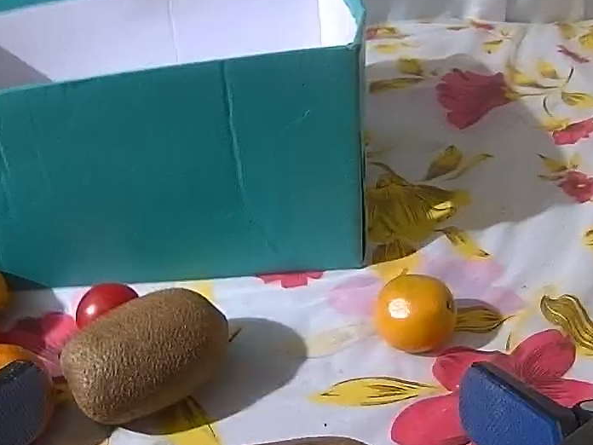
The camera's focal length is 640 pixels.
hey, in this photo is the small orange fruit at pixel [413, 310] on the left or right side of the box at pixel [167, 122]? right
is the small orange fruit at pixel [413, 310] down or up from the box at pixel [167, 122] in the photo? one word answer down
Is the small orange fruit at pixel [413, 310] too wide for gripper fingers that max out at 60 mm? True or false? False.
